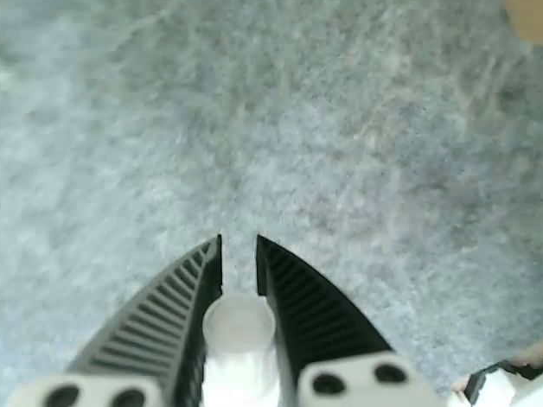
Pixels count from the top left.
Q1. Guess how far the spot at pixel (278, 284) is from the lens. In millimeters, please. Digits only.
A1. 110

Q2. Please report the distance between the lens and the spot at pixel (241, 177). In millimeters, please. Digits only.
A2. 166

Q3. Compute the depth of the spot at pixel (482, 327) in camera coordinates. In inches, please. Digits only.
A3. 8.5

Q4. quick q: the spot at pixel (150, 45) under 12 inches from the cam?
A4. Yep.

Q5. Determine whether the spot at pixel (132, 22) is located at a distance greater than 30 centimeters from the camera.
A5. Nope.

